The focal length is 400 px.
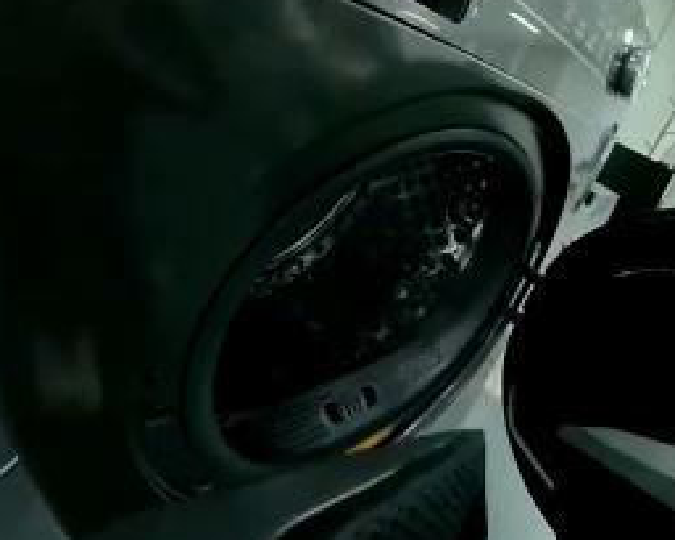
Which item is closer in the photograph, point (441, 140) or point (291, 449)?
point (441, 140)

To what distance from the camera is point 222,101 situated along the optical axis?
0.16 m

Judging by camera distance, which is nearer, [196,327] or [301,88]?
[301,88]

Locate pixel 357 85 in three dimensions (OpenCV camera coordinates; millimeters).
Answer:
(5, -87, 184)

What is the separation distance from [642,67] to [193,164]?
16.72 inches

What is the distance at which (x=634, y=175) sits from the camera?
5.300 ft

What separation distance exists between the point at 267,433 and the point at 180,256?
0.845 ft

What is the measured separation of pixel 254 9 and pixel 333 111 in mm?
60

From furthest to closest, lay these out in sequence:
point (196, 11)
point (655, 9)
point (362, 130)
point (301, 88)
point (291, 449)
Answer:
point (655, 9), point (291, 449), point (362, 130), point (301, 88), point (196, 11)

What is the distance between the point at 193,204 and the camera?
18.2 cm

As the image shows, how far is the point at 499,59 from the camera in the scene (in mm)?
214

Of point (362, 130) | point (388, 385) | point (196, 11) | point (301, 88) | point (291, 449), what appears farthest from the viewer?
point (388, 385)

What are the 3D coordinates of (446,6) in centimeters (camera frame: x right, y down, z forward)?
(4.5, -13.5, 17.5)

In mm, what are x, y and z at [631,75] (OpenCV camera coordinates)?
(283, -207, 299)

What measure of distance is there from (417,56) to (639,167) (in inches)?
81.77

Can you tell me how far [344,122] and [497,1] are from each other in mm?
112

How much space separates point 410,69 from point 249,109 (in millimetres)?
83

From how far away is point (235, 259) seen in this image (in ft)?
0.69

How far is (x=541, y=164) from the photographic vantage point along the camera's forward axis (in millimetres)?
328

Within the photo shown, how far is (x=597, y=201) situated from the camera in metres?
1.30

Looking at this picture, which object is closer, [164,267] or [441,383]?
[164,267]

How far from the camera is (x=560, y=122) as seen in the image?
298mm

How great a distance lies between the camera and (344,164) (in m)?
0.21
